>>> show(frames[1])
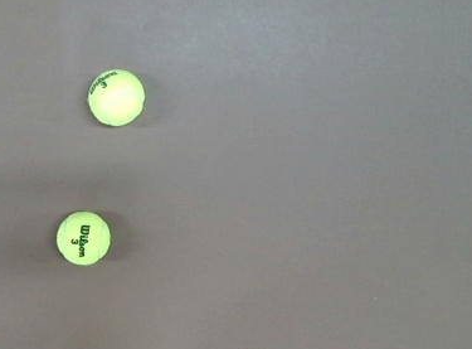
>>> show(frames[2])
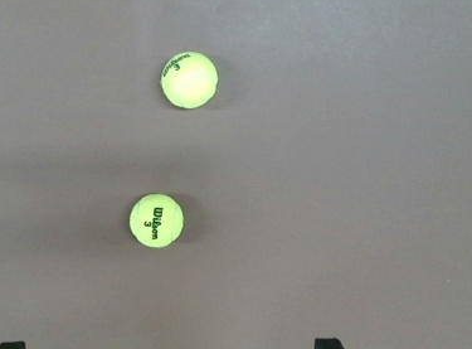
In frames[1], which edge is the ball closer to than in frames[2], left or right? Left.
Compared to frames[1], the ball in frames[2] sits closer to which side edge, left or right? Right.
